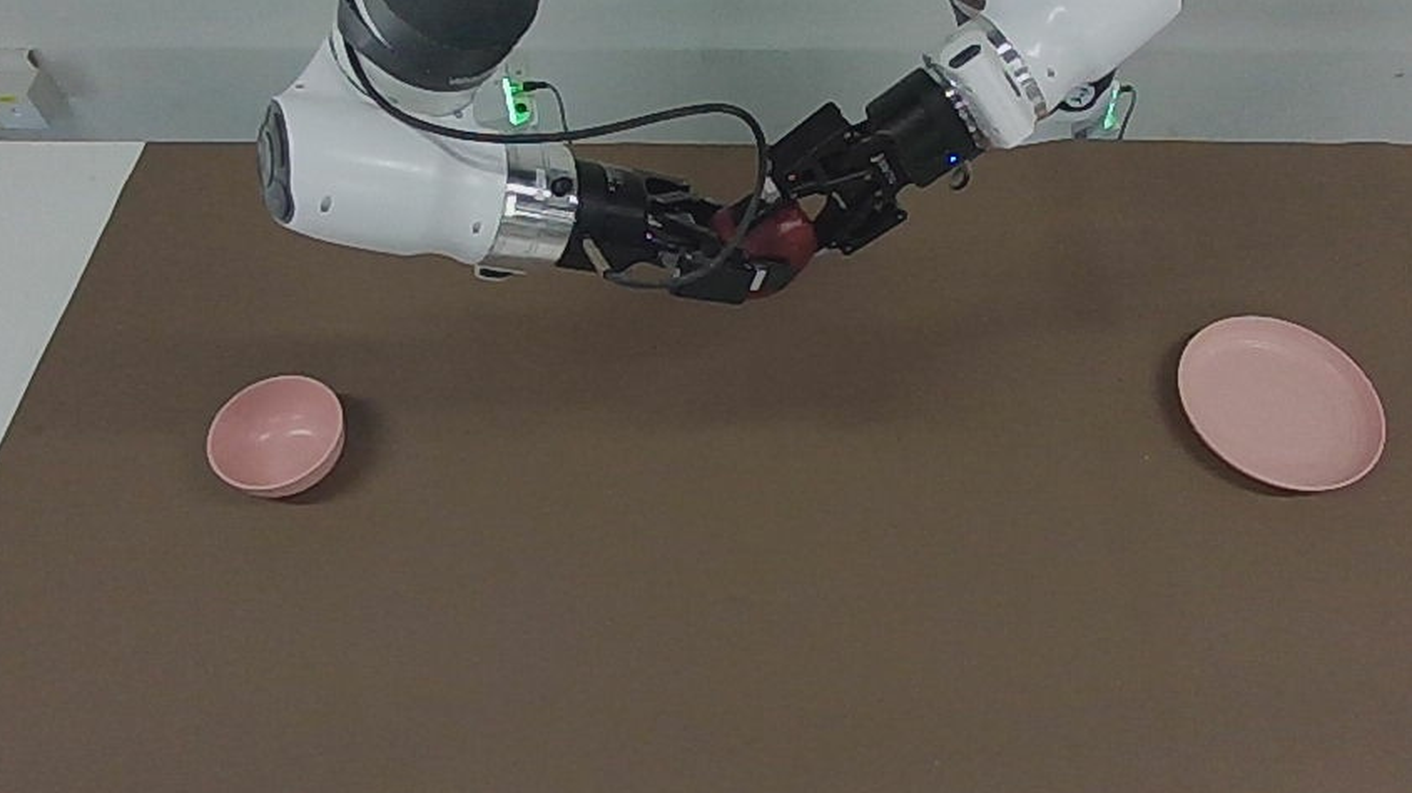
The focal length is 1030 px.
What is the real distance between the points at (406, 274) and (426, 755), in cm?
51.1
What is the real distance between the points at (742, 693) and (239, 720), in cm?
41.3
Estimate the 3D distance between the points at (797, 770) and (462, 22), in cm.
61.7
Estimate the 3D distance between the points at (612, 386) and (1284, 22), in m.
1.561
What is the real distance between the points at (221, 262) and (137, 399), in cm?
18.3
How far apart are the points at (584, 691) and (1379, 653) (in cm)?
68.3
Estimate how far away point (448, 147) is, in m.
0.608
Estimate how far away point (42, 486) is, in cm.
96.2
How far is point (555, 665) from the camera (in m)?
0.871
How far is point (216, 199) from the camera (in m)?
1.178
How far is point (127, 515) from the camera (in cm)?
94.5
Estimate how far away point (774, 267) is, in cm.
73.2
